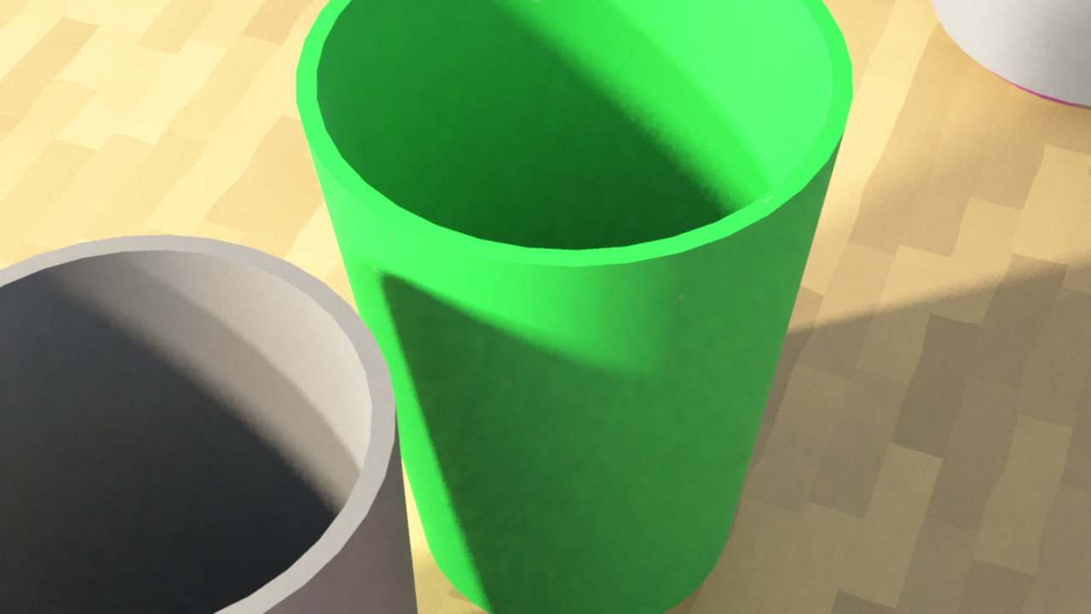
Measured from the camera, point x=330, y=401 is 277 millimetres away.
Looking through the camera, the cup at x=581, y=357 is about 281 millimetres away.
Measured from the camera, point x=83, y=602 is 316 millimetres away.
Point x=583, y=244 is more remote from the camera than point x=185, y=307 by 82 millimetres.
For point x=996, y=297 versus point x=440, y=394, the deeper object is point x=996, y=297.
